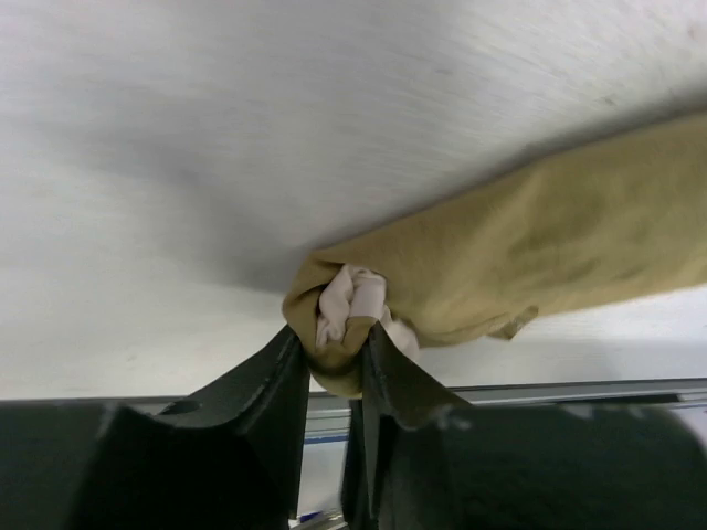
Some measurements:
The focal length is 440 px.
The tan cloth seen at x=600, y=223 sits 13.1 centimeters from the camera.
In this image, the tan cloth sits on the gripper's right.
